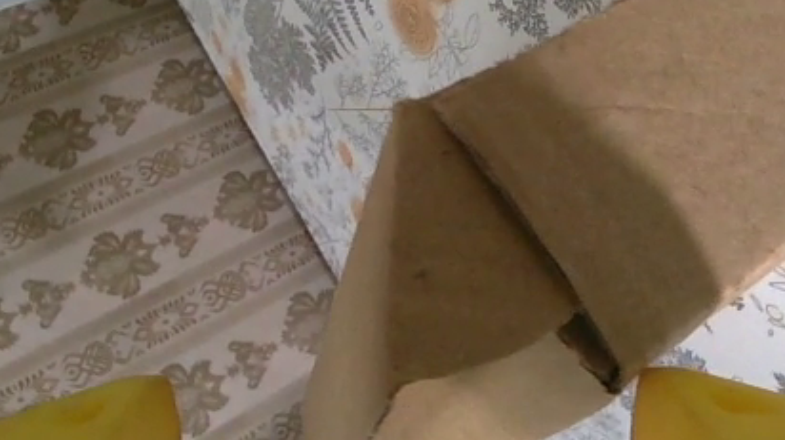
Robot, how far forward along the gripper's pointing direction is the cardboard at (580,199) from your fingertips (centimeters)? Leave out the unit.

1.6

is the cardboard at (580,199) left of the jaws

No

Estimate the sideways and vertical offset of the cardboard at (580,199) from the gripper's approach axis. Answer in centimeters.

right 2.3, up 2.1

